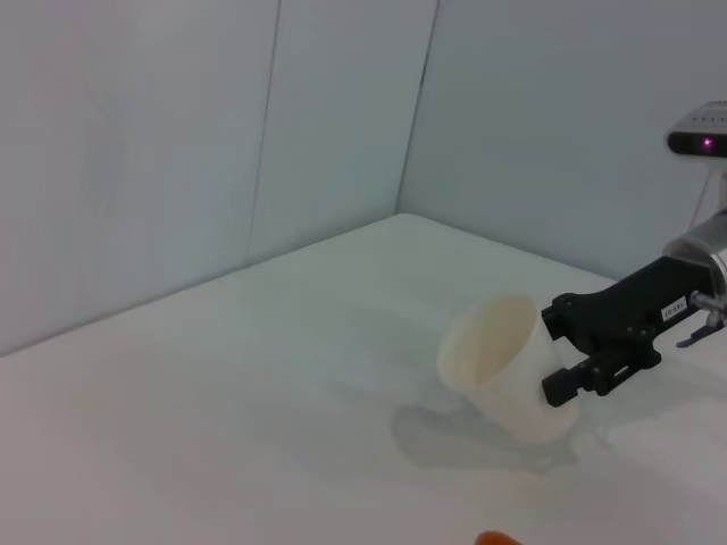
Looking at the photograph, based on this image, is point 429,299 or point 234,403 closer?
point 234,403

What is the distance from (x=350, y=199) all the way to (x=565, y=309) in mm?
450

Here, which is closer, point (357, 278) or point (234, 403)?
point (234, 403)

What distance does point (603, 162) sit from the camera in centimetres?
87.6

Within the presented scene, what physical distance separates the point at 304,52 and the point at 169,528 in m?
0.47

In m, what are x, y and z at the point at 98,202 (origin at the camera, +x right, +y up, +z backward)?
(-0.188, 0.053, -0.507)

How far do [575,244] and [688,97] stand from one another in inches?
8.65

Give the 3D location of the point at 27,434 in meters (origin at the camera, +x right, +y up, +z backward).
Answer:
(-0.191, -0.093, -0.406)

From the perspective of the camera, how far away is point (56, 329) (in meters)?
0.51

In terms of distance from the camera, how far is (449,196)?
3.207 feet

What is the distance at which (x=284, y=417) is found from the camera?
473 millimetres

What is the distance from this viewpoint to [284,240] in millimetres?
759

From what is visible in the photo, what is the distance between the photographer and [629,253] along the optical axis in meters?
0.89

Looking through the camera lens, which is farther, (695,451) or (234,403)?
(695,451)

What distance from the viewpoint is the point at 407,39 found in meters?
0.86

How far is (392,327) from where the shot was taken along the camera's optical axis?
2.097ft

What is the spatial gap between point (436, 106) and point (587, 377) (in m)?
0.60

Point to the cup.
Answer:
[502,363]
